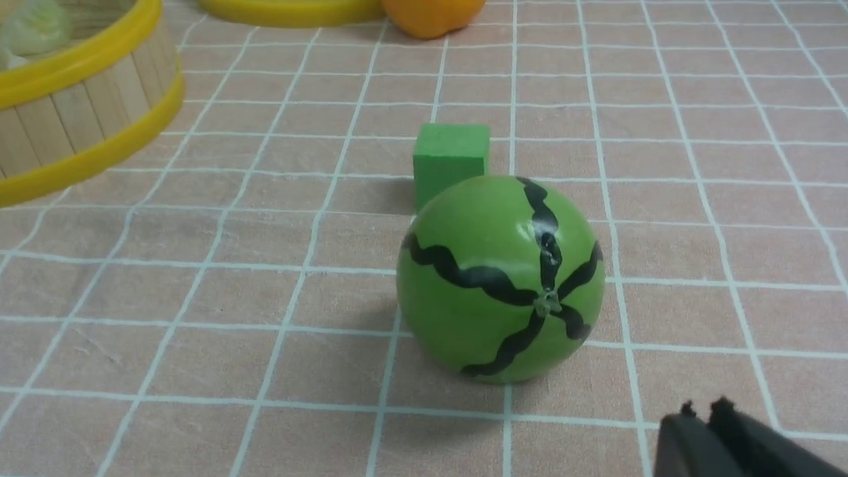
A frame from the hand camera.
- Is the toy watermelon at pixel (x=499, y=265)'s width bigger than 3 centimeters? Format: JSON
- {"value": true}
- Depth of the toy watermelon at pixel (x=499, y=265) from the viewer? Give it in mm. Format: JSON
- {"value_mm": 234}
